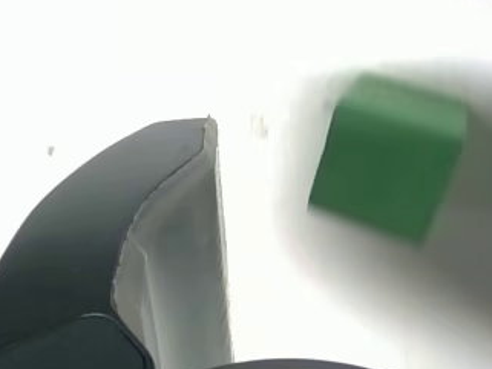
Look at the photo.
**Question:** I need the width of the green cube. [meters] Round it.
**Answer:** 0.04 m

